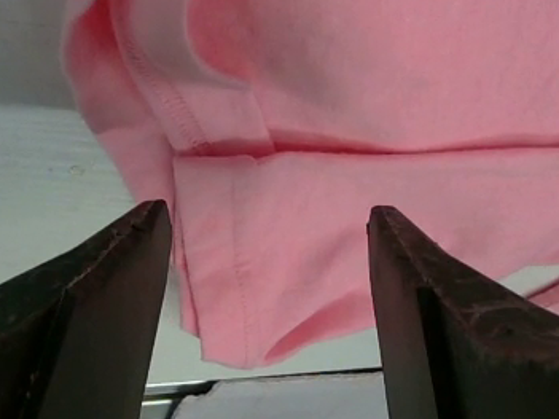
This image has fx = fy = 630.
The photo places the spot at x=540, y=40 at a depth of 169 mm.
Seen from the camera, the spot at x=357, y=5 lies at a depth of 141 mm.
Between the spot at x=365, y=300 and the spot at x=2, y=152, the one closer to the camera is the spot at x=2, y=152.
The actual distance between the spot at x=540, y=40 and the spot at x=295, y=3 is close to 76 mm.
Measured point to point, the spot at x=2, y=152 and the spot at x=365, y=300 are 144 mm apart.
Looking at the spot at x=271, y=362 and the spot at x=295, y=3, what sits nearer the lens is the spot at x=295, y=3.
